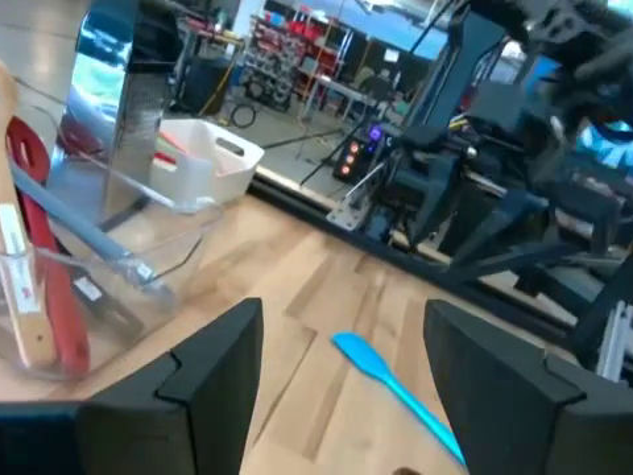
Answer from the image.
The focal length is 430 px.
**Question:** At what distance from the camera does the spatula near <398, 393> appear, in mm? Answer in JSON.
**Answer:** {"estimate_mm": 407}

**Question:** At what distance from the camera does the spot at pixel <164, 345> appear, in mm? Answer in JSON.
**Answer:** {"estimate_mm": 348}

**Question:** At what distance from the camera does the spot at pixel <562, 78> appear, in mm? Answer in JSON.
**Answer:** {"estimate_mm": 373}

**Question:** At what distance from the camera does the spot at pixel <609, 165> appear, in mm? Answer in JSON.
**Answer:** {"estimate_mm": 1155}

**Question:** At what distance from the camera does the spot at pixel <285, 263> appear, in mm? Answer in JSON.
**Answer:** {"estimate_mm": 559}

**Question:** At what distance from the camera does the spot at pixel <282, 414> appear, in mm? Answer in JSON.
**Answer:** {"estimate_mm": 331}

